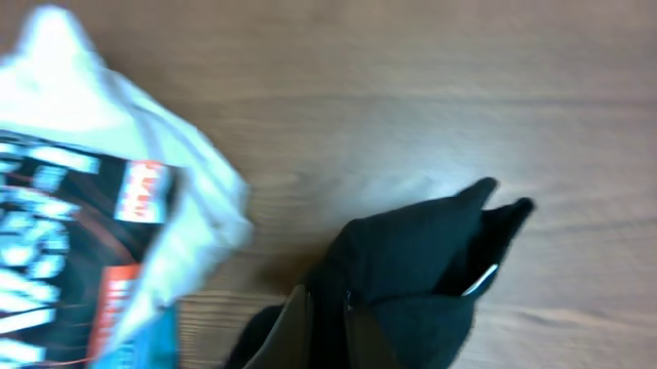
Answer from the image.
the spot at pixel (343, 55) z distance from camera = 0.370 m
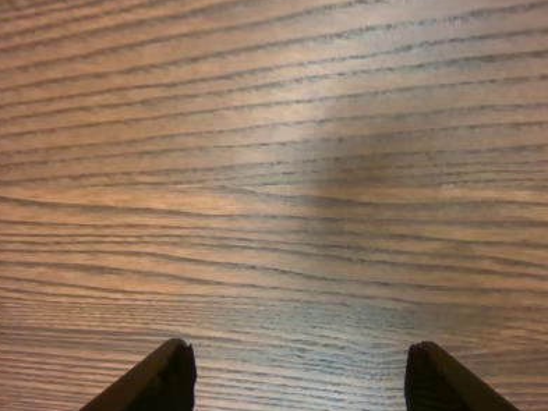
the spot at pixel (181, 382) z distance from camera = 0.090 m
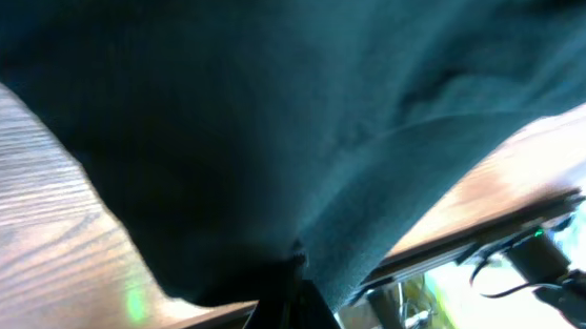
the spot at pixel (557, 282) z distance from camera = 0.404 m
